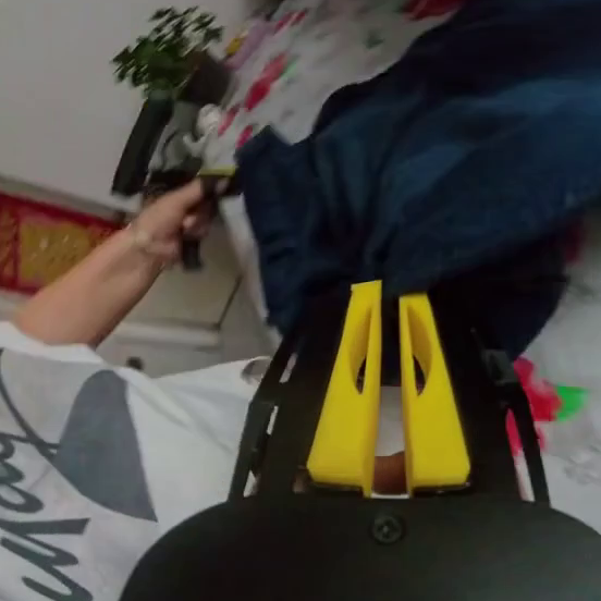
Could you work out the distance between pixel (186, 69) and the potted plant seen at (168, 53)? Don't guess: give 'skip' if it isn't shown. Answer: 10.3 centimetres.
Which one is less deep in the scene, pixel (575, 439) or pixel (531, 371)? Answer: Pixel (575, 439).
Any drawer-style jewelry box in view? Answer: No.
